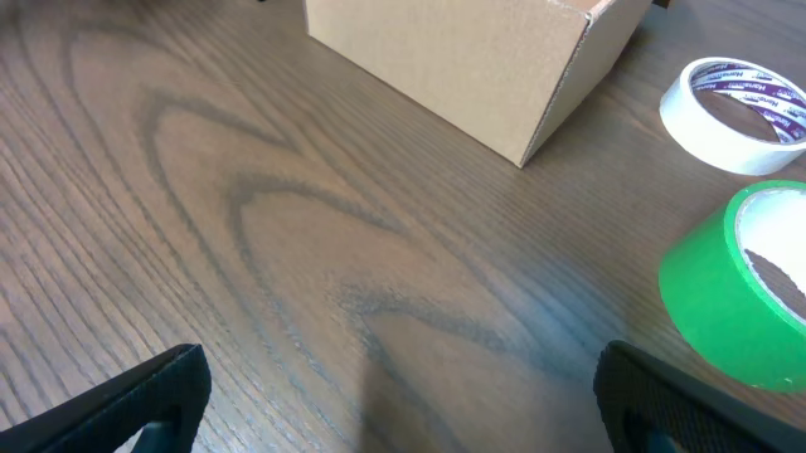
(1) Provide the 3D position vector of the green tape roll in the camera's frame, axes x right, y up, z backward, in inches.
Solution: [5.8, -1.7, -6.8]
